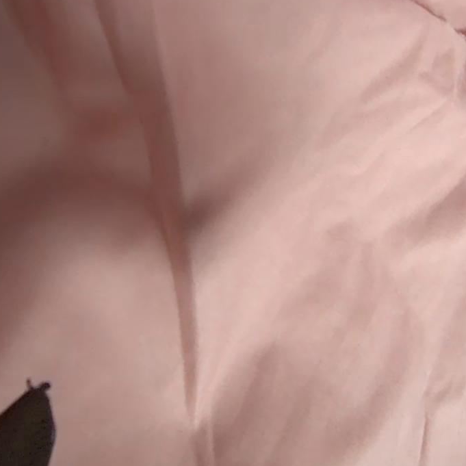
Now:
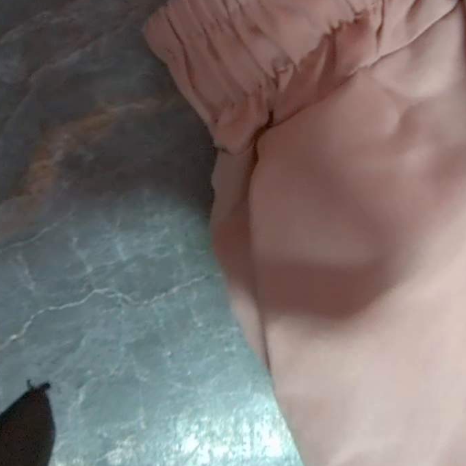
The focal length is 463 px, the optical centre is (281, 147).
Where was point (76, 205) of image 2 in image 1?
out of view
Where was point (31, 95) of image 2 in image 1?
out of view
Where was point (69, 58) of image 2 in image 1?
out of view
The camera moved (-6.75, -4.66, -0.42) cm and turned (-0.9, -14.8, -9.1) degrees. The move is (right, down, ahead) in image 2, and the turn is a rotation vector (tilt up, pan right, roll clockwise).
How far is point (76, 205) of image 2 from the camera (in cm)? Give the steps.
In image 1: out of view, so can't triangulate
Depth ≈ 13.1 cm
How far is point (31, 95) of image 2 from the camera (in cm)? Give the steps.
In image 1: out of view, so can't triangulate
Depth ≈ 12.7 cm
